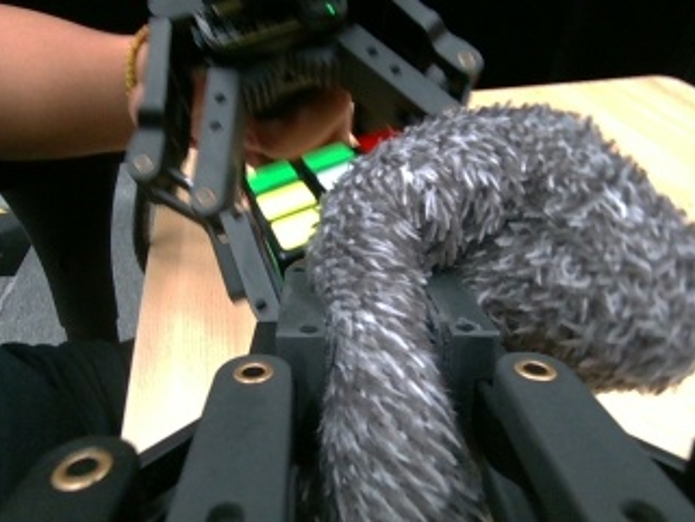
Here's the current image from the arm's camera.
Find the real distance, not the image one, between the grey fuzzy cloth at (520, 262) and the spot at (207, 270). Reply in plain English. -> My estimate is 26.0 cm.
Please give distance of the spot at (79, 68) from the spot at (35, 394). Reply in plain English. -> I'd say 19.2 cm.
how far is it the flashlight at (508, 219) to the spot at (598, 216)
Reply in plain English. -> I don't see a flashlight.
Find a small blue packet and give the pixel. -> There isn't a small blue packet in this view.
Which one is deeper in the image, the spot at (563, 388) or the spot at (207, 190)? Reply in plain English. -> The spot at (207, 190) is further.
